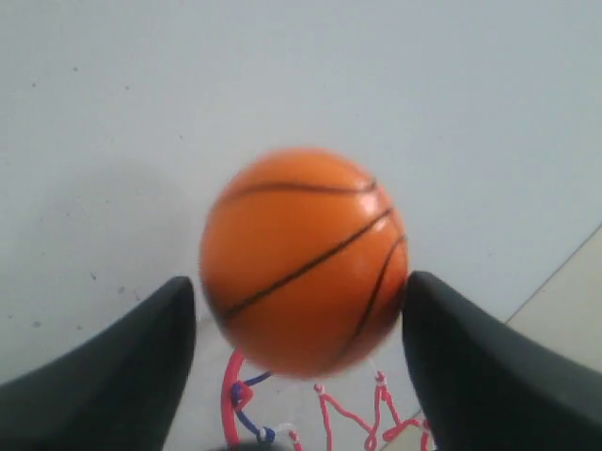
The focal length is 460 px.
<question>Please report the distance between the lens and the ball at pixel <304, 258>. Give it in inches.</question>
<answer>4.4</answer>
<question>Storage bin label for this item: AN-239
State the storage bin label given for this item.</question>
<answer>AN-239</answer>
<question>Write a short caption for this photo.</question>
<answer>Mini basketball between dark gripper fingers</answer>
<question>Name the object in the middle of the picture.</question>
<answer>a small orange toy basketball</answer>
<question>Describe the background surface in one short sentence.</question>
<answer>It is a pale, speckled surface with red and blue markings near the bottom.</answer>
